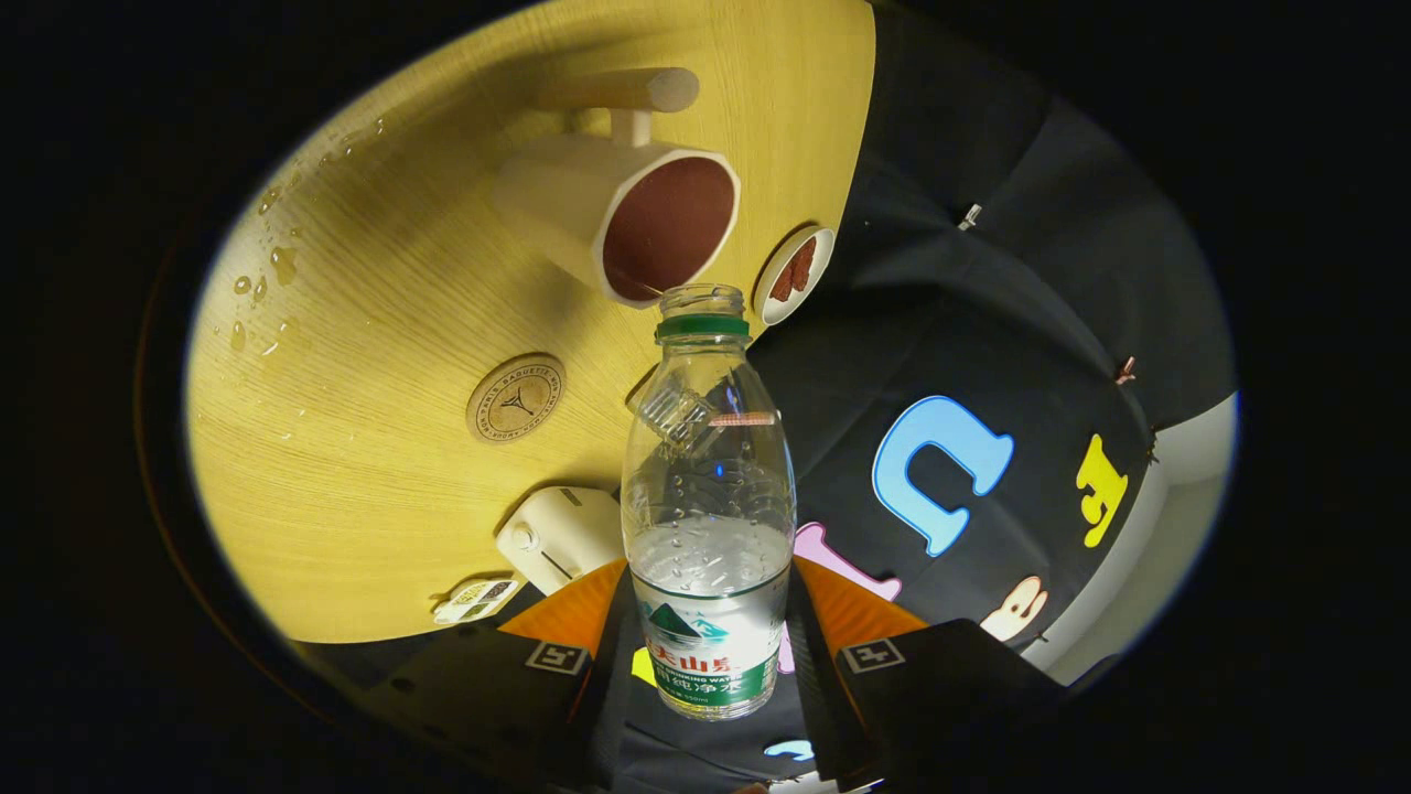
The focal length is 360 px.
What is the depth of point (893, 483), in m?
0.610
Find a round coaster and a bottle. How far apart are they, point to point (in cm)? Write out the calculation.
Round coaster: pixel (516, 395), depth ≈ 24.0 cm
Bottle: pixel (708, 470), depth ≈ 9.9 cm
Offset across the image ≈ 14.9 cm
Depth offset = 24.0 − 9.9 = 14.1 cm
Straight-line distance = √(offset across the image² + depth offset²) = √(14.9² + 14.1²) = 20.5 cm
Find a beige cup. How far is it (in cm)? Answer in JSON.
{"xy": [664, 205], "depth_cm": 15.1}
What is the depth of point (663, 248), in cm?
15.9
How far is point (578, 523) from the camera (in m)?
0.321
